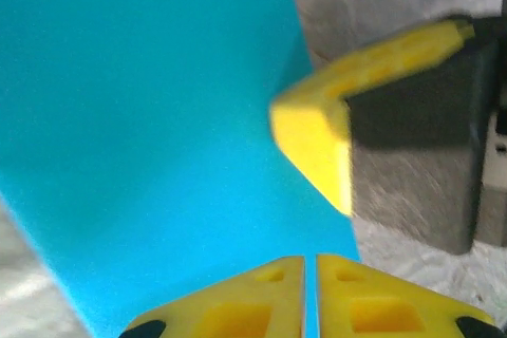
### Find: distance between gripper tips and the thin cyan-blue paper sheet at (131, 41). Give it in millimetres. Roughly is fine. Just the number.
73

